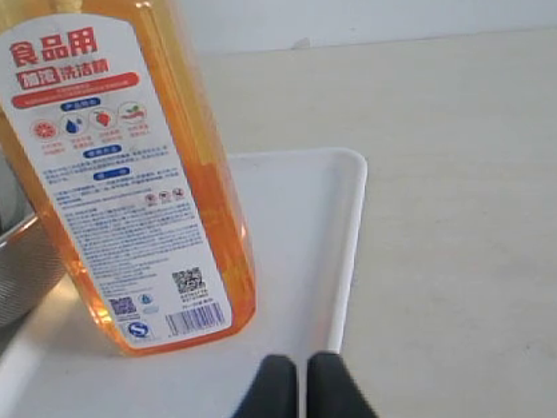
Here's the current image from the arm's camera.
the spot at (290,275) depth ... 397 mm
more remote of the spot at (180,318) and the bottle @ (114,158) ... the spot at (180,318)
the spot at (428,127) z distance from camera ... 513 mm
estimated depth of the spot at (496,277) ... 363 mm
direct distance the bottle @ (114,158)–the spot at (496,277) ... 216 mm
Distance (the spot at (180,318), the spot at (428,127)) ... 270 mm
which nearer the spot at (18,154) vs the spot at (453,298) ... the spot at (18,154)
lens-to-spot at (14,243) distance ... 343 mm
